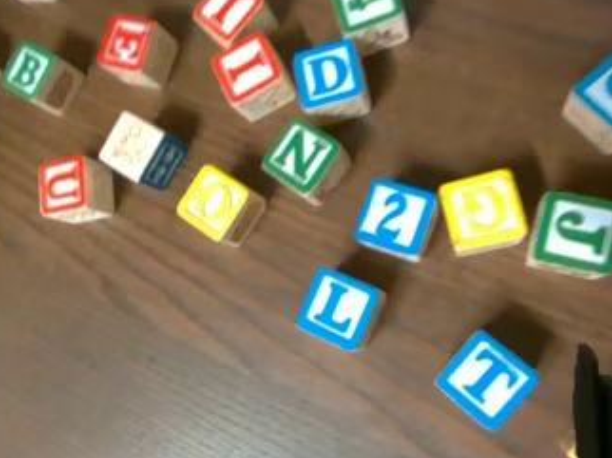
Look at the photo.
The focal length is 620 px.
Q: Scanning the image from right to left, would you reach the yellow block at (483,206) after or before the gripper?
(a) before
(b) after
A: (a) before
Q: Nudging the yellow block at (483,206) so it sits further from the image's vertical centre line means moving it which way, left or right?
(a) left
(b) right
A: (b) right
